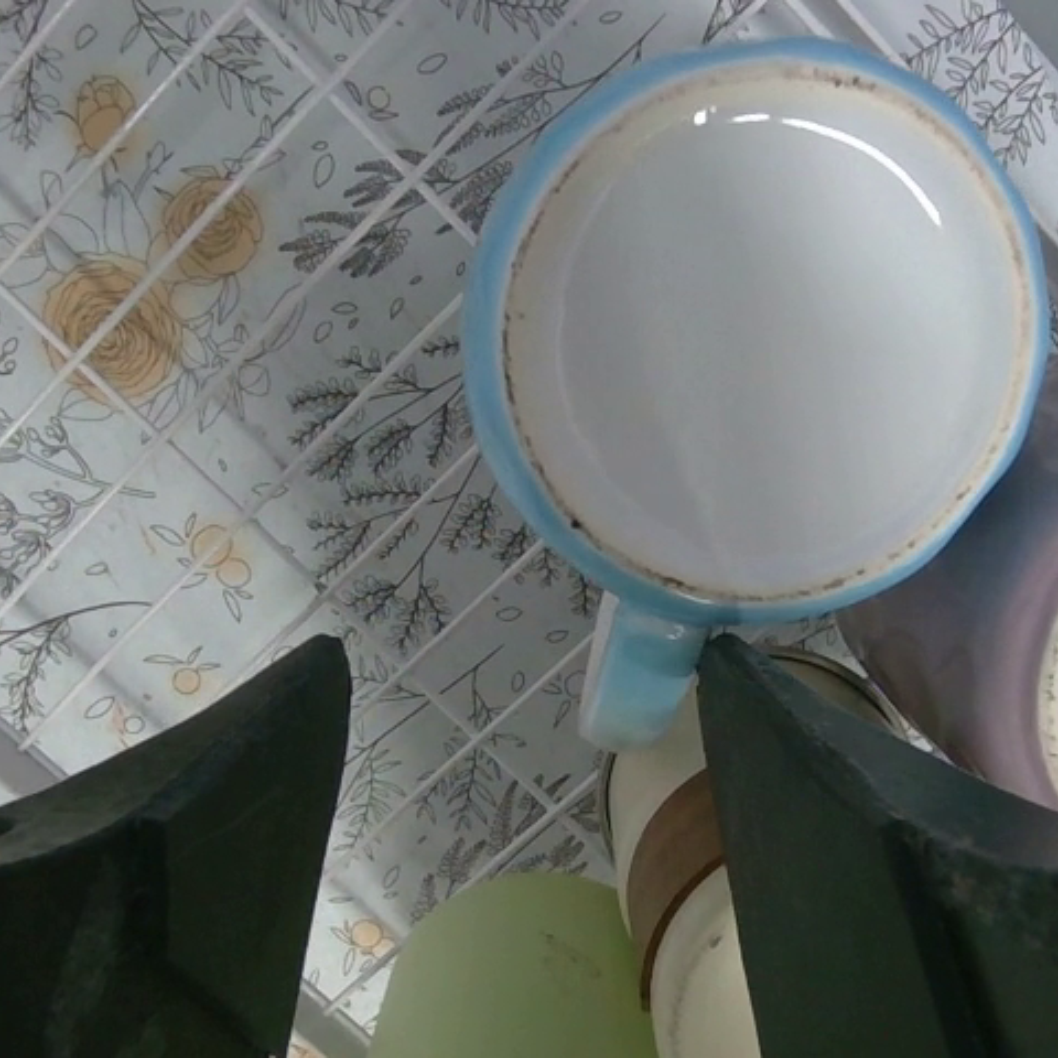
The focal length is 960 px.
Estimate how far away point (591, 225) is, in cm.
13.2
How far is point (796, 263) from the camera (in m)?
0.13
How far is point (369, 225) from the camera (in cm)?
25.5
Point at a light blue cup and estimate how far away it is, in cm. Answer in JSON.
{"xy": [754, 329], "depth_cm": 13.6}
